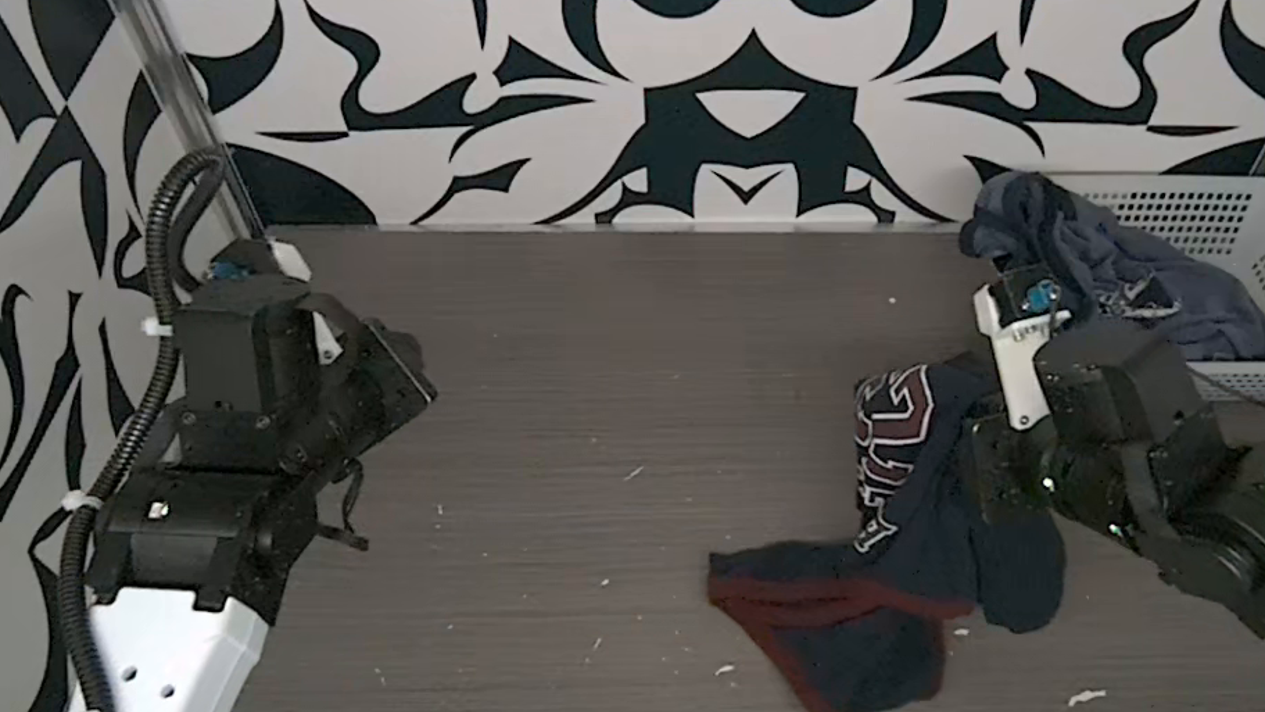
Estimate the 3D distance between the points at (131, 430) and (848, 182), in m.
0.88
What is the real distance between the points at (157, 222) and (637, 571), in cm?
56.3
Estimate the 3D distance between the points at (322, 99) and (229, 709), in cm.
82.0
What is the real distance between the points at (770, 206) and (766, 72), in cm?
18.8
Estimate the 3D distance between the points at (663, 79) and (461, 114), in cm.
22.7
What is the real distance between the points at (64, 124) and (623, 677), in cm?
70.4
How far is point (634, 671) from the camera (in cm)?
90.3
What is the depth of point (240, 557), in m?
0.47
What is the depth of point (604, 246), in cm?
128.0
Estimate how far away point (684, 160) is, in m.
1.21
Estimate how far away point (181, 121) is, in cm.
111.6
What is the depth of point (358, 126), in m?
1.17
